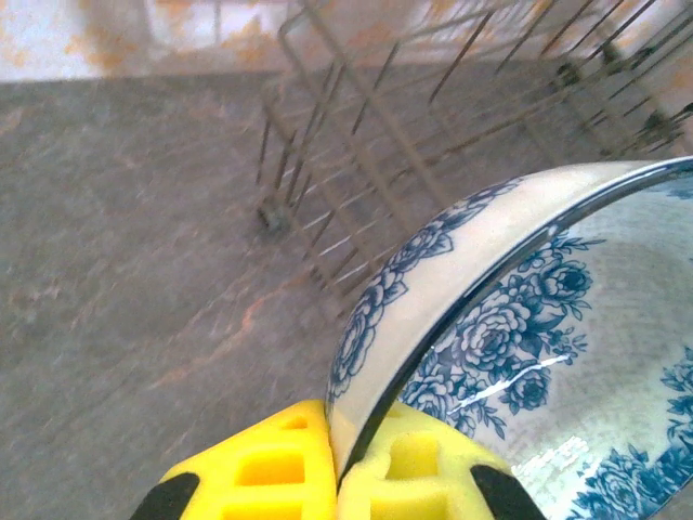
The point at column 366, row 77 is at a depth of 52.1 cm.
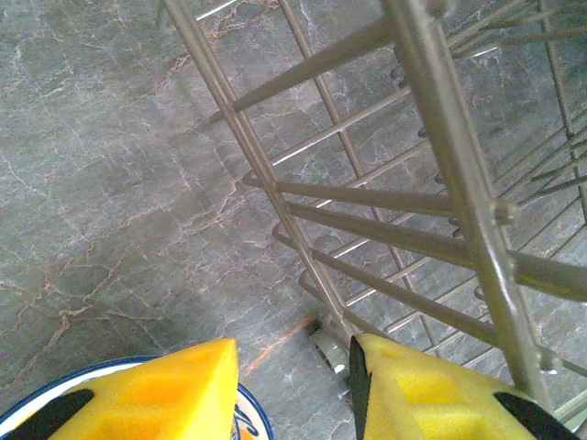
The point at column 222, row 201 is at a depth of 19.7 cm.
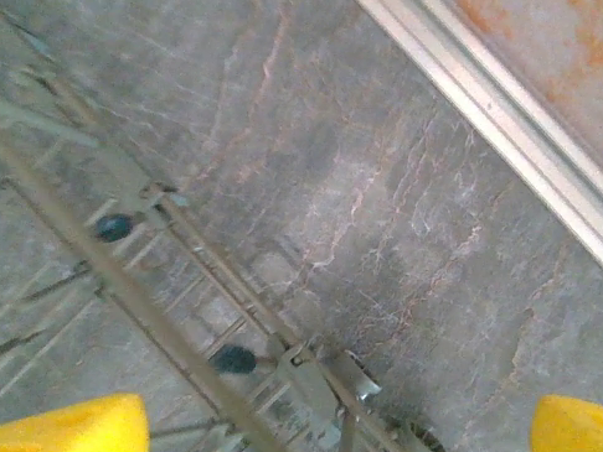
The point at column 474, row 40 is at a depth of 30.3 cm.
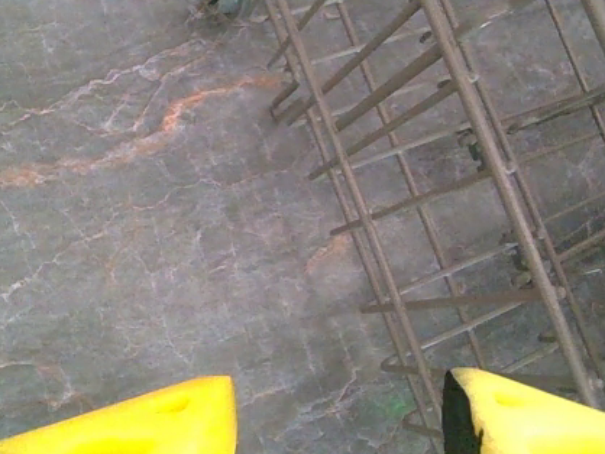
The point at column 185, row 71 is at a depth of 30.7 cm.
